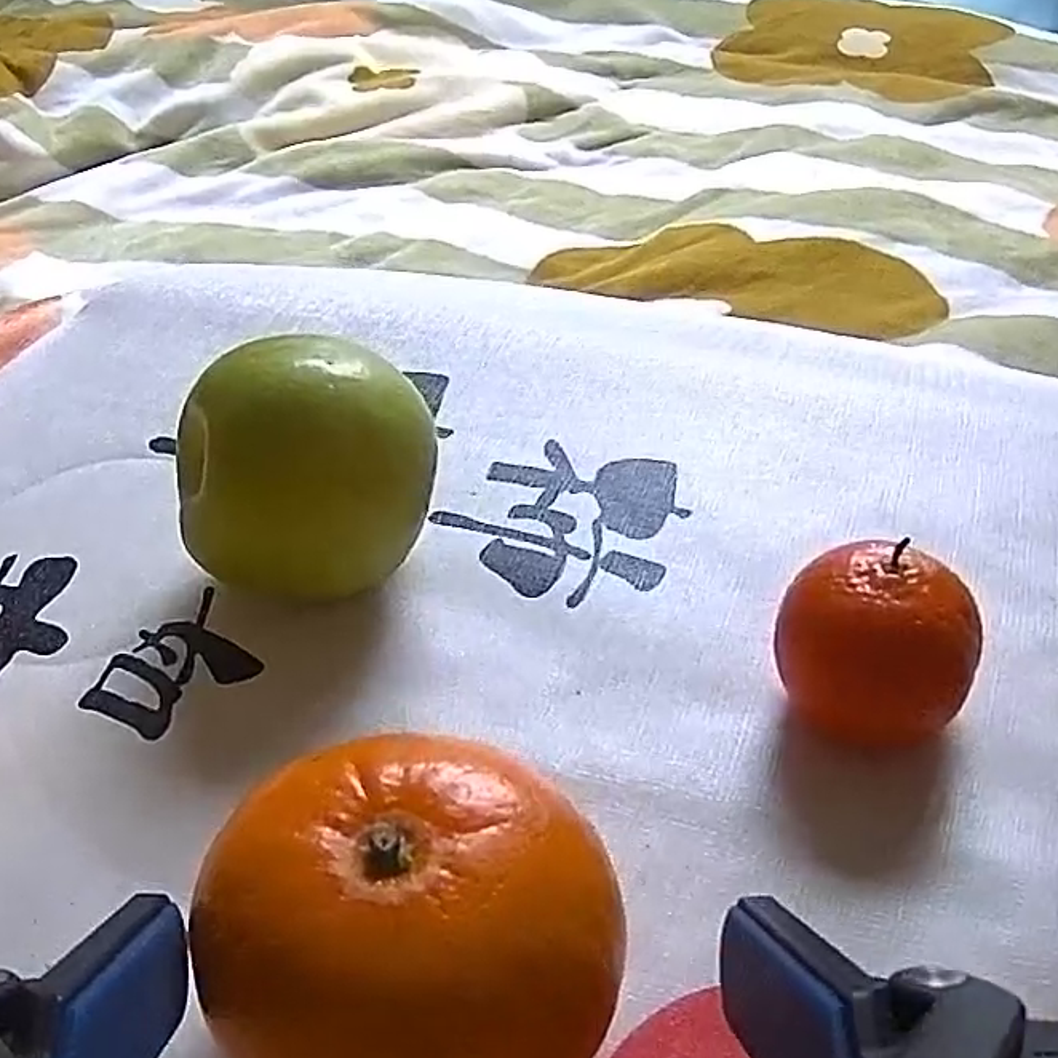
Suppose the image is rotated 180 degrees. Which of the smooth green apple or the big round orange at [406, 934] would end up nearer the top edge?
the big round orange
If the arm must stay on the far side of the small mandarin at [878, 644] from the smooth green apple, which side of the small mandarin at [878, 644] should it be on, left or right?
right
Would a block dropped immediately to the image-right of the small mandarin at [878, 644] crowd the space between the small mandarin at [878, 644] and the smooth green apple?
no
For a time-of-flight sensor at the lens, would the big round orange at [406, 934] or the smooth green apple return its echo earlier? Answer the big round orange at [406, 934] or the smooth green apple.
the big round orange
Would the big round orange at [406, 934] need a longer hook than the smooth green apple to pull it in to the camera?
no
